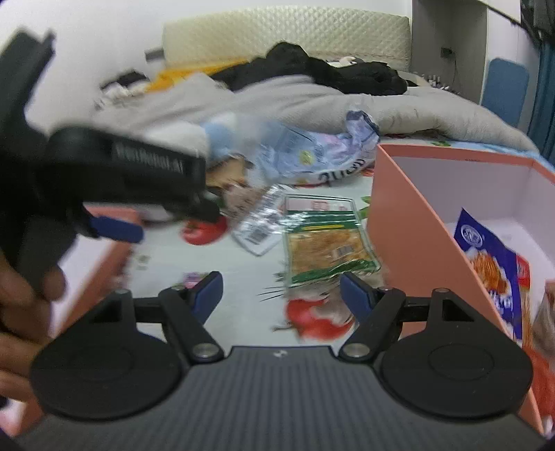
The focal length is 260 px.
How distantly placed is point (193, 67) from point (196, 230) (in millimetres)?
1710

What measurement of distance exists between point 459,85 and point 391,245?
202.5 centimetres

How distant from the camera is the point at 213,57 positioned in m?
1.536

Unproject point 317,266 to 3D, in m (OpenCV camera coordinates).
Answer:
(0.039, 0.053, 0.265)

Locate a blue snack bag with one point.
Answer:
[493,264]

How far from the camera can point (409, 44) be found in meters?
1.428

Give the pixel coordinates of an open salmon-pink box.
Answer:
(409,222)

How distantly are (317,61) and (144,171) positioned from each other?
79.5 cm

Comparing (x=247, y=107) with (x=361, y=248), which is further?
(x=247, y=107)

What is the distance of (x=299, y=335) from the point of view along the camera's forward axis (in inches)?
8.45

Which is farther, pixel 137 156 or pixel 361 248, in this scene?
pixel 361 248

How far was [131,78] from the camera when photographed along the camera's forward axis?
1522 millimetres

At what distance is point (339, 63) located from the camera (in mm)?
1243

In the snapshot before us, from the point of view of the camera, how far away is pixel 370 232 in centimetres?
29.9

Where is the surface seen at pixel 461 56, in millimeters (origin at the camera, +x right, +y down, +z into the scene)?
(1362, -1204, 1307)

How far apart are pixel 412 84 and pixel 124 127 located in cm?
131.8

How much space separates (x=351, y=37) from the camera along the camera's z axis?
4.723ft

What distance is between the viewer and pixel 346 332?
8.41 inches

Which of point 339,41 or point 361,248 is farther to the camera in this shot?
point 339,41
